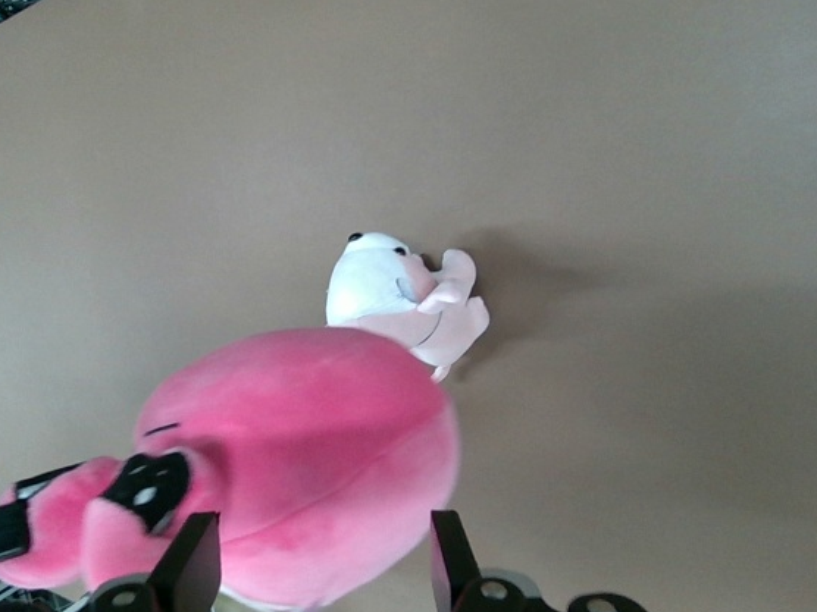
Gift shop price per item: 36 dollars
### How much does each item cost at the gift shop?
Each item costs 36 dollars.

### Is the toy at column 315, row 460 beyond where the jaws end up after a 4 in advance along their pointing direction? Write 1 for yes and 0 for no.
0

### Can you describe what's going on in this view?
Two soft toys, a large pink one and a smaller white one, lie on a plain greyish-brown surface. The dark tips of a gripper show along the bottom edge, close to the pink toy. The white toy casts a shadow to its right.

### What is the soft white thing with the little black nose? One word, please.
Toy

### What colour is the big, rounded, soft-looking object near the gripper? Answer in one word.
Pink

